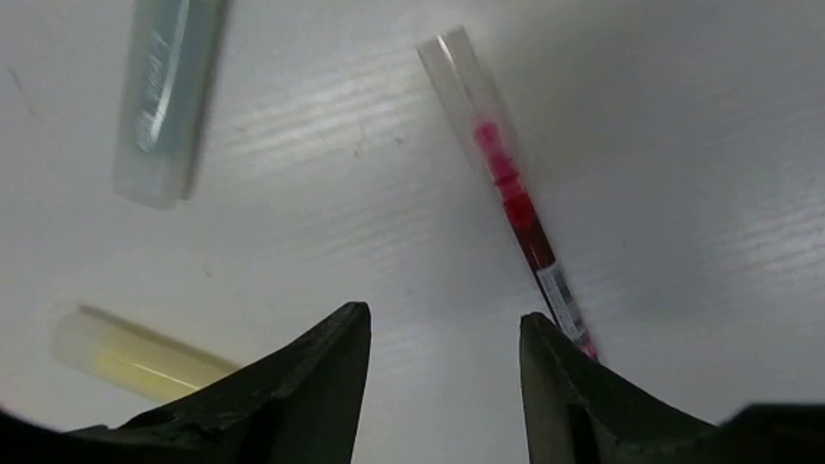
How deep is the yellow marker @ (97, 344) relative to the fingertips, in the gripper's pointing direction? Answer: 1.3 inches.
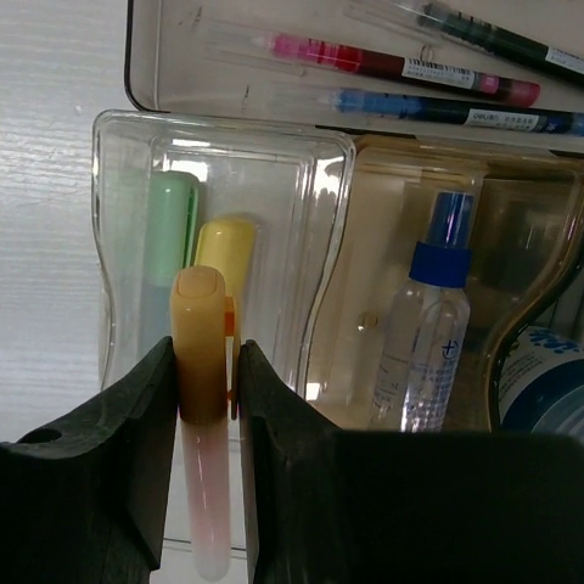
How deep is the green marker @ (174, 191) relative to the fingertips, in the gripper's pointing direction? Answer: 3.1 inches.
